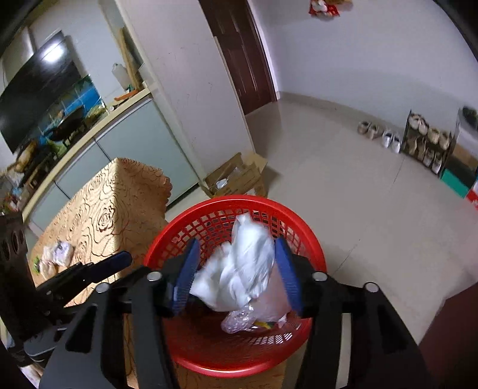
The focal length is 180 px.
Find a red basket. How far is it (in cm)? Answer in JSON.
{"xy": [198, 343], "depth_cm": 15.8}
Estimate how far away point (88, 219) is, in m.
0.308
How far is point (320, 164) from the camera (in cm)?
110.6
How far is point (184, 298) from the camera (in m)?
0.078
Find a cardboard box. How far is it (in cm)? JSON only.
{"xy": [244, 180], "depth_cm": 90.9}
